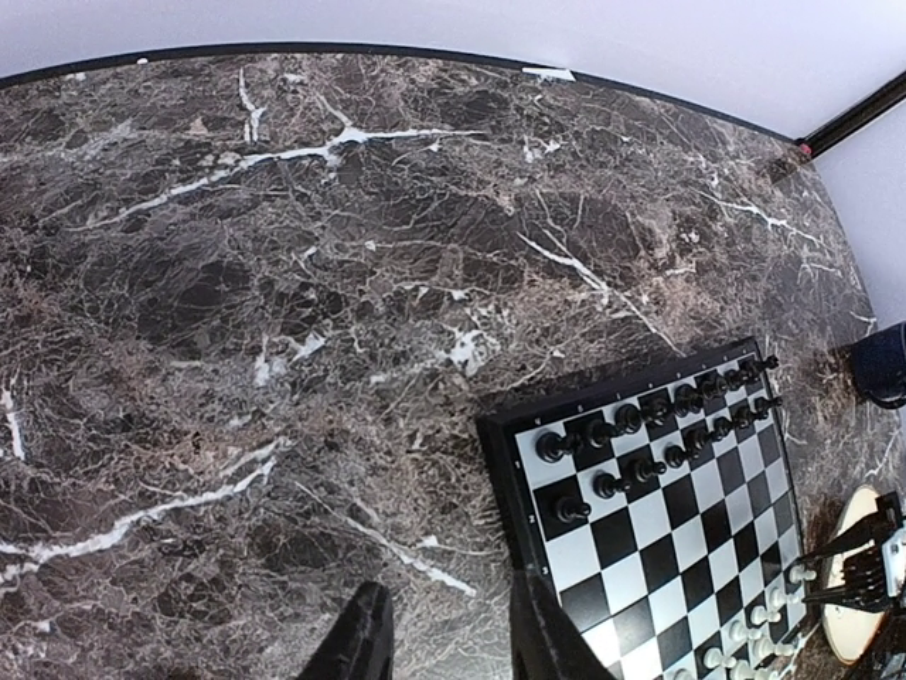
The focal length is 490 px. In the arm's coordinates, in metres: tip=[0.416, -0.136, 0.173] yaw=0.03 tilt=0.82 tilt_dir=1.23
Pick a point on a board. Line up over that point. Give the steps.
Board: at (671, 560)
Where the gripper would land: (340, 541)
Error right in the picture ≈ 0.211 m
Error up in the picture ≈ -0.028 m
Picture right, in the arm's axes = (cos(yaw), sin(yaw)) = (cos(0.03), sin(0.03)) = (1.000, 0.030)
Picture up, in the arm's axes = (-sin(yaw), cos(yaw)) = (-0.030, 1.000)
Move = error right × picture right + error up × picture up = 0.211 × (1.000, 0.030) + (-0.028) × (-0.030, 1.000) = (0.212, -0.022) m
New position = tip + move = (0.416, -0.136) + (0.212, -0.022) = (0.628, -0.158) m
Length of the move = √(0.212² + (-0.022)²) = 0.213 m
Lined up before moving (within 0.02 m)? 0.213 ≥ 0.02, so no
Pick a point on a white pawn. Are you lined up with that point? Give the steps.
White pawn: at (715, 658)
Where the gripper would land: (340, 541)
Error right in the picture ≈ 0.254 m
Error up in the picture ≈ -0.112 m
Picture right, in the arm's axes = (cos(yaw), sin(yaw)) = (cos(0.03), sin(0.03)) = (1.000, 0.030)
Picture up, in the arm's axes = (-sin(yaw), cos(yaw)) = (-0.030, 1.000)
Move = error right × picture right + error up × picture up = 0.254 × (1.000, 0.030) + (-0.112) × (-0.030, 1.000) = (0.257, -0.104) m
New position = tip + move = (0.416, -0.136) + (0.257, -0.104) = (0.673, -0.240) m
Length of the move = √(0.257² + (-0.104)²) = 0.277 m
Lined up (within 0.02 m)? 0.277 ≥ 0.02, so no
